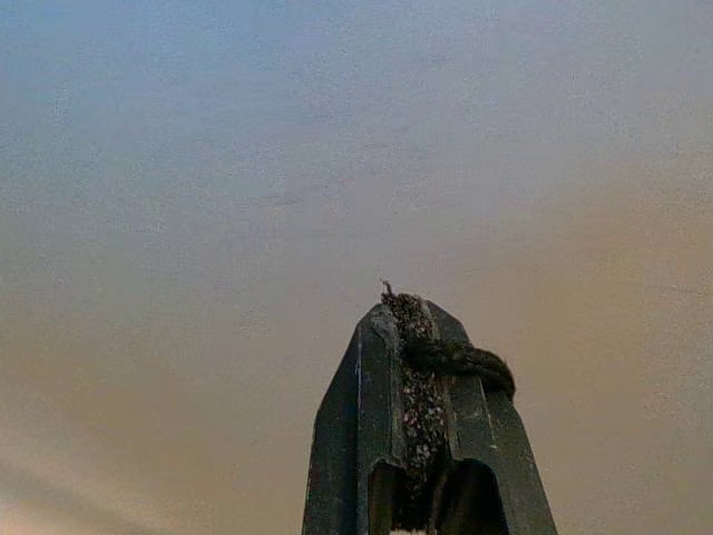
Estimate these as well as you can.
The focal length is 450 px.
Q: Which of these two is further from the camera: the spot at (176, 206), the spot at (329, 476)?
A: the spot at (176, 206)
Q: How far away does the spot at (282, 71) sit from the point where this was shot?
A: approx. 19.7 cm
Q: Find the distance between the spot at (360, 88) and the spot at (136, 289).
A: approx. 20.8 cm
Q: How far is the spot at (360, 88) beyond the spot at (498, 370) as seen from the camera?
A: approx. 11.4 cm
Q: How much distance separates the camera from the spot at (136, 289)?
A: approx. 30.3 cm
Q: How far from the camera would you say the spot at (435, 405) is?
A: approx. 7.5 cm
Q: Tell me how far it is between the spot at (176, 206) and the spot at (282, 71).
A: approx. 10.4 cm
